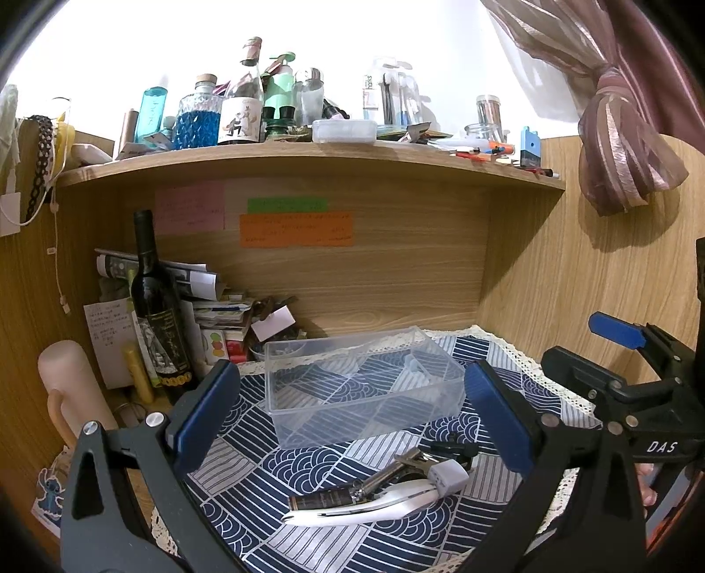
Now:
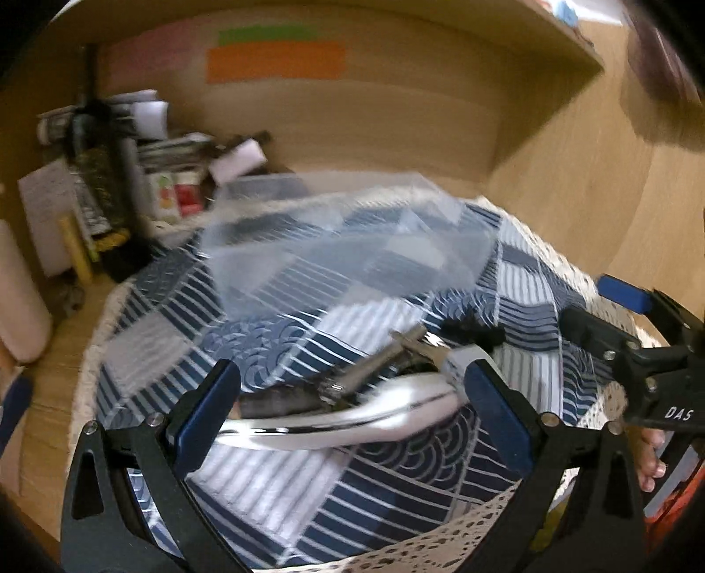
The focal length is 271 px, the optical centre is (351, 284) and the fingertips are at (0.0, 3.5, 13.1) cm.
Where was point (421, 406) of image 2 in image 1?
[415, 496]
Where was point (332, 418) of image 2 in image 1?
[357, 507]
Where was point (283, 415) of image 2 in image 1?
[326, 508]
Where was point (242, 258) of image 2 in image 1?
[286, 403]
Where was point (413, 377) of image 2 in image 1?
[409, 481]
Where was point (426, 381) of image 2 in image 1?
[418, 483]
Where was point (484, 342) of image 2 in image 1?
[464, 455]
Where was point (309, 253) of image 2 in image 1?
[335, 398]
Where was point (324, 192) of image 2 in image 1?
[344, 347]
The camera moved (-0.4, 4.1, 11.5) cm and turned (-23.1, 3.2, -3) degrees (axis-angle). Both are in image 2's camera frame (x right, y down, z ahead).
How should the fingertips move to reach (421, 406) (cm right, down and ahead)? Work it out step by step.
In image 1: (415, 496)
Lens distortion: too large to triangulate
Estimated depth ≈ 13.8 cm
Right of the camera ≈ 3.9 cm
Down from the camera ≈ 6.9 cm
From the fingertips = (right, down, depth) - fingertips = (3.9, 6.9, 13.8) - (0.0, 3.5, 13.1) = (3.9, 3.4, 0.7) cm
Between the fingers? no
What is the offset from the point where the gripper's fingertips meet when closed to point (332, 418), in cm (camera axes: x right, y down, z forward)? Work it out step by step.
In image 1: (357, 507)
Lens distortion: too large to triangulate
Estimated depth ≈ 13.7 cm
Right of the camera ≈ -1.1 cm
Down from the camera ≈ 7.4 cm
From the fingertips = (right, down, depth) - fingertips = (-1.1, 7.4, 13.7) - (0.0, 3.5, 13.1) = (-1.1, 3.9, 0.6) cm
Between the fingers? no
